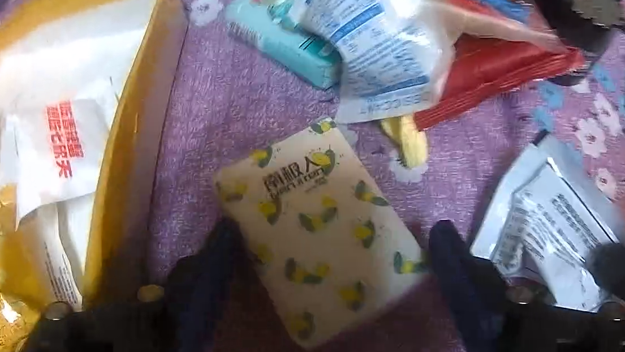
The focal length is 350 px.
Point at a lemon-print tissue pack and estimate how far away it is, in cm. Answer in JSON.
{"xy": [334, 256], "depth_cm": 10.9}
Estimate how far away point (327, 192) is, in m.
0.118
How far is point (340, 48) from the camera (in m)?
0.134
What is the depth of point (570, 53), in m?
0.124
